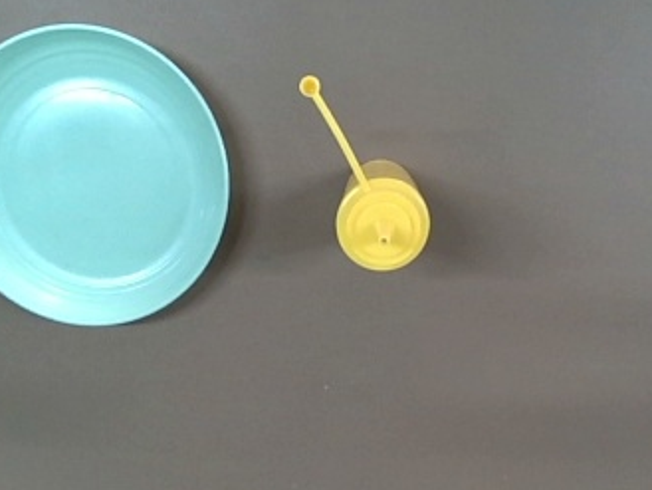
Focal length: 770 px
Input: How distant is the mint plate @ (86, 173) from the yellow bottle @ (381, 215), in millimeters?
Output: About 249 millimetres.
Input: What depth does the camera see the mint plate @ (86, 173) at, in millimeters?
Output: About 535 millimetres.
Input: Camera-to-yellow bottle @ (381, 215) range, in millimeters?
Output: About 382 millimetres.
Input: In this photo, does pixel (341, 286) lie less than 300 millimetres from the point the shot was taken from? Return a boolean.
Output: False
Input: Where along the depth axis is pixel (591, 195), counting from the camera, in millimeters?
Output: About 521 millimetres.
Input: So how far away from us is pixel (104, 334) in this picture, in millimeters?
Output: About 560 millimetres.
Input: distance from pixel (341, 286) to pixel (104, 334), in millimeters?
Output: About 179 millimetres.
